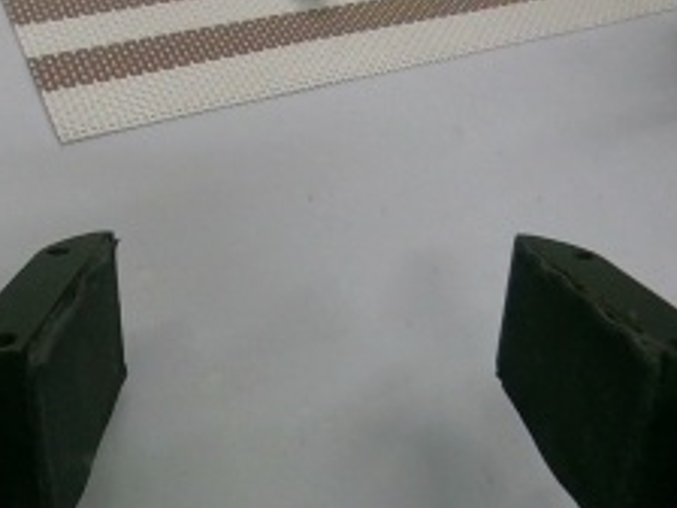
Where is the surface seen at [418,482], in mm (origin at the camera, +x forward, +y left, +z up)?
(111, -13, -39)

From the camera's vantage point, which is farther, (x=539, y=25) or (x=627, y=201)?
(x=539, y=25)

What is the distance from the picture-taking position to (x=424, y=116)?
0.522 feet

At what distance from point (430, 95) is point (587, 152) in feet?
0.13

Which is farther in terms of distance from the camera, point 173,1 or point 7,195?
point 173,1

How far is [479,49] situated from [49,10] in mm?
107

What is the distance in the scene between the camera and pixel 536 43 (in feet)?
0.61

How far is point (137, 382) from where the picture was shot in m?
0.11

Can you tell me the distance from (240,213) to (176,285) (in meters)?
0.02

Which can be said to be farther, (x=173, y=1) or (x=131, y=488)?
(x=173, y=1)

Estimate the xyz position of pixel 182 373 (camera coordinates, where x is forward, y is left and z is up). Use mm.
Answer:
(111, 27, -21)

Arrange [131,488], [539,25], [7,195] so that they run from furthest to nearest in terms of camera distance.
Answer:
[539,25] → [7,195] → [131,488]

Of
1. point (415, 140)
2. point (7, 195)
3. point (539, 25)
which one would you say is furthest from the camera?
point (539, 25)

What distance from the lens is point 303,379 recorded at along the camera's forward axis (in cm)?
11.6

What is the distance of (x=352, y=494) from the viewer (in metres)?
0.11

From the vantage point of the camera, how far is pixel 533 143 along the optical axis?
0.16 meters

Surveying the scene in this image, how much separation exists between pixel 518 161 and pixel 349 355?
0.222ft

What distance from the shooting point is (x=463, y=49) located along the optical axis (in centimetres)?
17.6

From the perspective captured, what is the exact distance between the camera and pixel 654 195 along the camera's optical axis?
0.534 ft

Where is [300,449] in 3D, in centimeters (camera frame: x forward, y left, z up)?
(10.9, 0.7, -3.3)

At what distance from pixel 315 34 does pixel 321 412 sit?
9.8 cm

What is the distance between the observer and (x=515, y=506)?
11.2 centimetres

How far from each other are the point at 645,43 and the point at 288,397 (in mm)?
151
